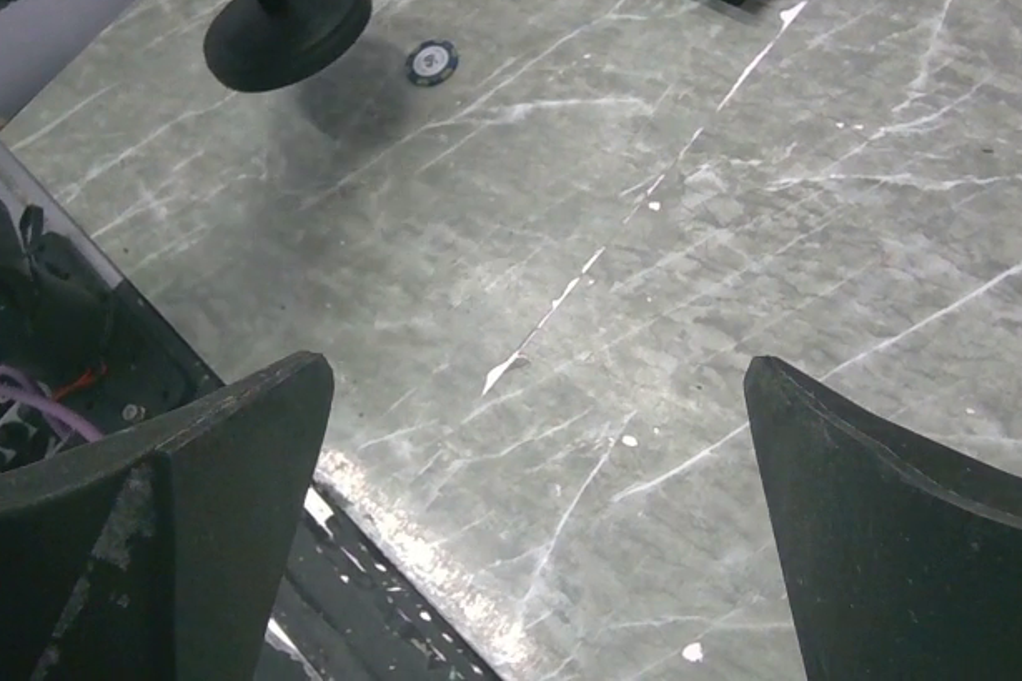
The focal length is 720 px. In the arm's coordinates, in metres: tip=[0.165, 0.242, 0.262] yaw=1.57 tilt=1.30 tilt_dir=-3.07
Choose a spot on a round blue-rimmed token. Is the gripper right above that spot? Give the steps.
Round blue-rimmed token: pixel (431, 64)
Going straight down, the gripper lands at: (674, 508)
Gap right in the image ≈ -0.156 m
Gap up in the image ≈ 0.312 m
Image right, in the arm's axes = (cos(yaw), sin(yaw)) = (cos(1.57), sin(1.57)) = (0.001, 1.000)
Image up, in the arm's axes = (-sin(yaw), cos(yaw)) = (-1.000, 0.001)
Move = gap right × image right + gap up × image up = -0.156 × (0.001, 1.000) + 0.312 × (-1.000, 0.001) = (-0.312, -0.156) m
Goal = tip + move = (0.165, 0.242) + (-0.312, -0.156) = (-0.147, 0.086) m
Distance to move = √((-0.312)² + (-0.156)²) = 0.349 m
Lined up (within 0.02 m)? 0.349 ≥ 0.02, so no
